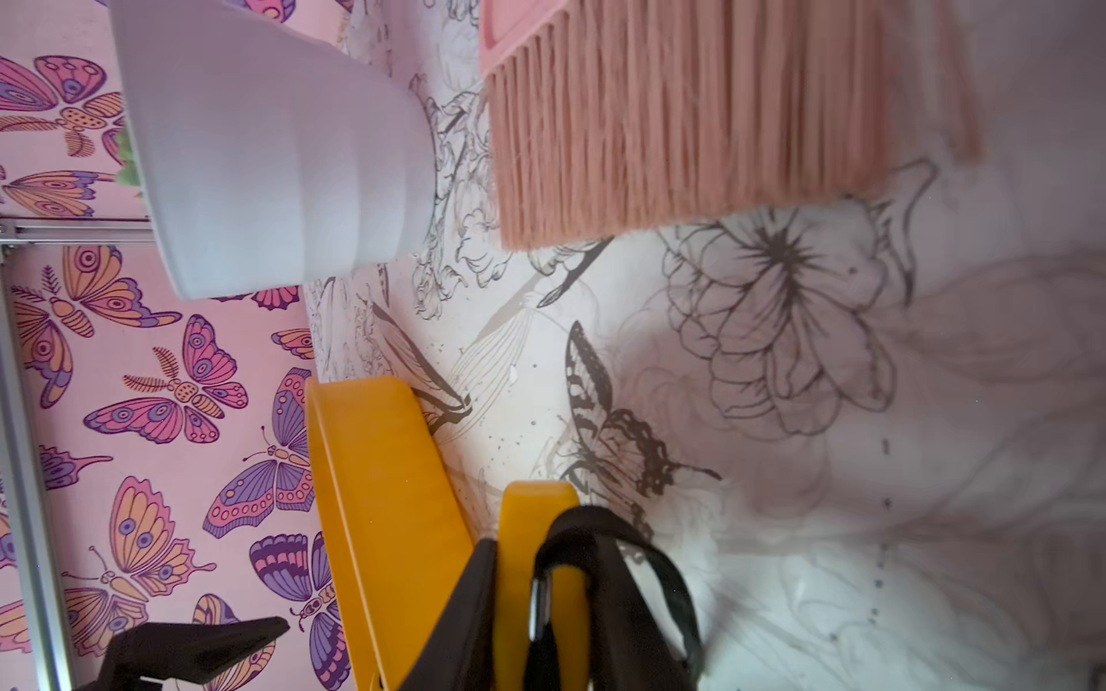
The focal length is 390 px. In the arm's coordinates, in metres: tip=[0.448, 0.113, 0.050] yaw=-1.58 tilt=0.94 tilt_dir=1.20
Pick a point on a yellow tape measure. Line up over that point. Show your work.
Yellow tape measure: pixel (538, 520)
Going straight down, the gripper lands at: (654, 497)
Gap right in the picture ≈ 0.005 m, ignoring height (the point only appears left of the landing spot because of the viewpoint)
Gap up in the picture ≈ 0.015 m, ignoring height (the point only appears below the landing spot because of the viewpoint)
Picture right, in the arm's axes = (cos(yaw), sin(yaw)) = (cos(-1.58), sin(-1.58)) = (-0.009, -1.000)
Picture up, in the arm's axes = (-sin(yaw), cos(yaw)) = (1.000, -0.009)
Move = gap right · picture right + gap up · picture up = 0.005 · (-0.009, -1.000) + 0.015 · (1.000, -0.009) = (0.015, -0.005) m
Goal = tip + move = (0.448, 0.113) + (0.015, -0.005) = (0.463, 0.108) m
Length of the move = √(0.015² + (-0.005)²) = 0.016 m
Lined up to begin with (within 0.02 m)? 0.016 < 0.02, so yes
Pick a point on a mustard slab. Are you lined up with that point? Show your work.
Mustard slab: pixel (383, 508)
Going straight down, the gripper lands at: (654, 497)
Gap right in the picture ≈ -0.144 m
Gap up in the picture ≈ -0.059 m
Picture right, in the arm's axes = (cos(yaw), sin(yaw)) = (cos(-1.58), sin(-1.58)) = (-0.009, -1.000)
Picture up, in the arm's axes = (-sin(yaw), cos(yaw)) = (1.000, -0.009)
Move = gap right · picture right + gap up · picture up = -0.144 · (-0.009, -1.000) + (-0.059) · (1.000, -0.009) = (-0.058, 0.145) m
Goal = tip + move = (0.448, 0.113) + (-0.058, 0.145) = (0.390, 0.258) m
Length of the move = √((-0.058)² + 0.145²) = 0.156 m
Lined up (within 0.02 m)? 0.156 ≥ 0.02, so no
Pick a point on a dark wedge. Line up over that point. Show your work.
Dark wedge: pixel (197, 641)
Going straight down, the gripper lands at: (654, 497)
Gap right in the picture ≈ -0.209 m
Gap up in the picture ≈ -0.137 m
Picture right, in the arm's axes = (cos(yaw), sin(yaw)) = (cos(-1.58), sin(-1.58)) = (-0.009, -1.000)
Picture up, in the arm's axes = (-sin(yaw), cos(yaw)) = (1.000, -0.009)
Move = gap right · picture right + gap up · picture up = -0.209 · (-0.009, -1.000) + (-0.137) · (1.000, -0.009) = (-0.135, 0.210) m
Goal = tip + move = (0.448, 0.113) + (-0.135, 0.210) = (0.313, 0.323) m
Length of the move = √((-0.135)² + 0.210²) = 0.250 m
Lined up to begin with (within 0.02 m)? 0.250 ≥ 0.02, so no
